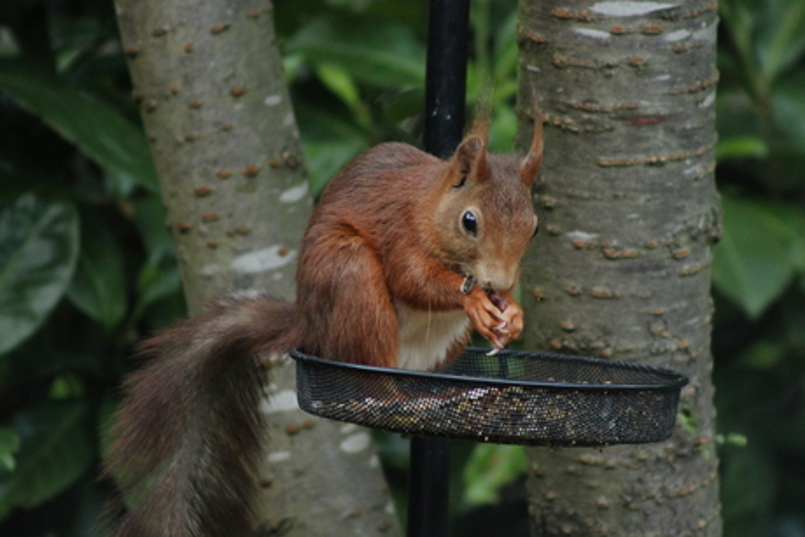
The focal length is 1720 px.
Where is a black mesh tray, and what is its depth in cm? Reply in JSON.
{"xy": [501, 397], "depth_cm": 80.8}
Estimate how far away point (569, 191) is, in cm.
99.6
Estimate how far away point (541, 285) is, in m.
1.02
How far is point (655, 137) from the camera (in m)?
0.98
